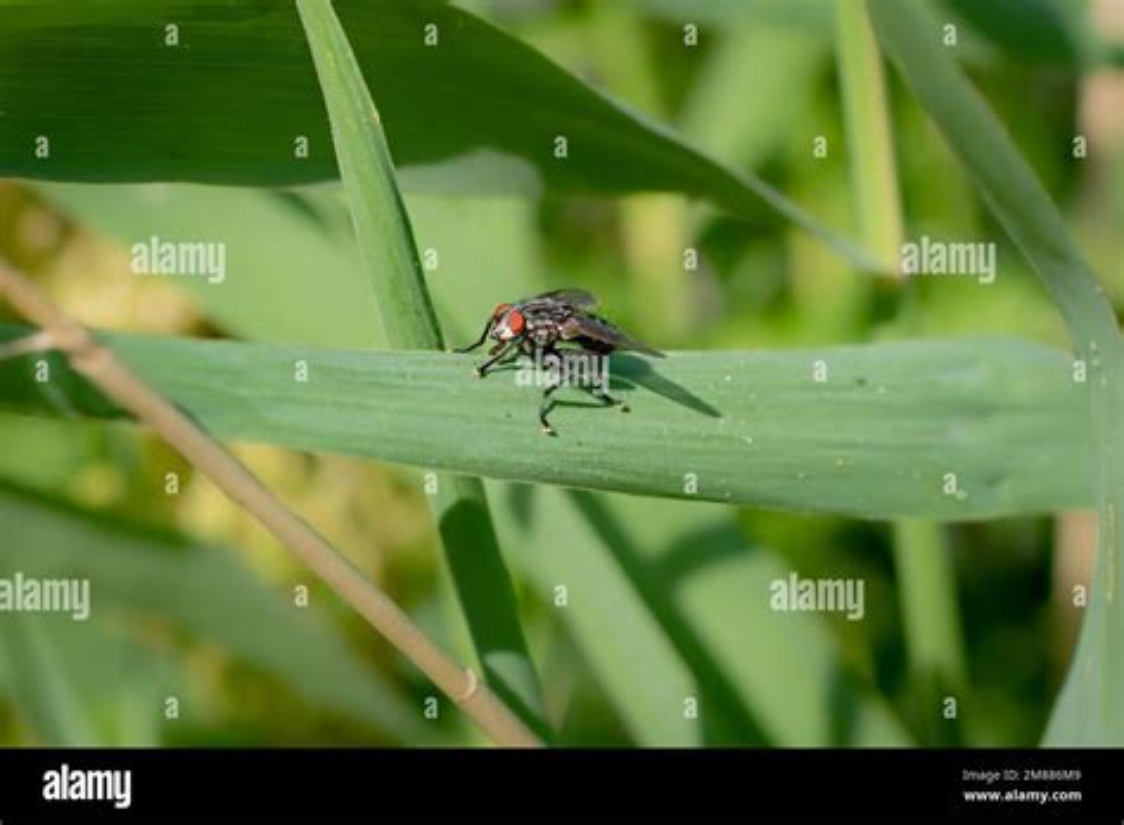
> Tell me how far into the scene the fly sits, measured from the camera. (in mm)
180
